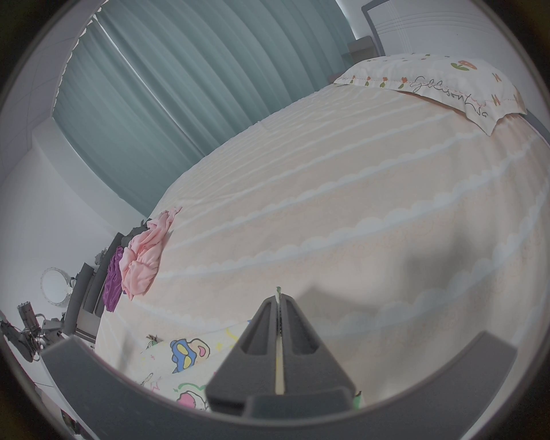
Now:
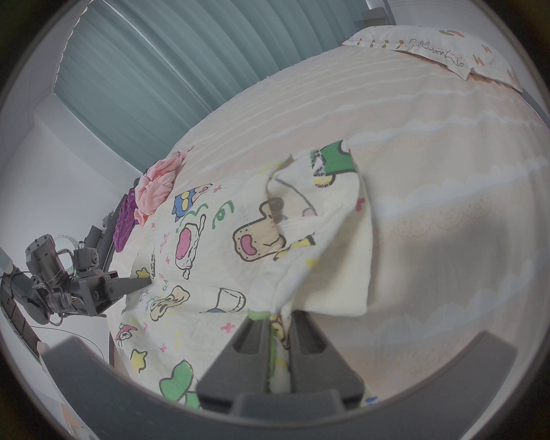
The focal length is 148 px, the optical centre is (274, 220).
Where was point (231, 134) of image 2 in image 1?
[218, 217]
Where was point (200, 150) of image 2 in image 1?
[186, 223]
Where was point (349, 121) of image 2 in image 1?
[375, 263]
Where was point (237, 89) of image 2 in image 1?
[229, 133]
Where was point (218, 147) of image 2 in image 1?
[204, 235]
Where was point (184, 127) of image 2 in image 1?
[177, 169]
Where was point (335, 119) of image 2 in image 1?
[355, 253]
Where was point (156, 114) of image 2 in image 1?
[149, 154]
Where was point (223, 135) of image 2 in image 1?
[209, 211]
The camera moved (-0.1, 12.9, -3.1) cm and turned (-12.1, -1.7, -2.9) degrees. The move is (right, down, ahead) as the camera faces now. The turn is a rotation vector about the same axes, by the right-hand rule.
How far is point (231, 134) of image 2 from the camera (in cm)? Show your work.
Same point in image 1: (218, 217)
Lens distortion: too large to triangulate
Estimated depth ≈ 30.7 cm
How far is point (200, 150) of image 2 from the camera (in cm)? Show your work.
Same point in image 1: (186, 223)
Lens distortion: too large to triangulate
Estimated depth ≈ 39.0 cm
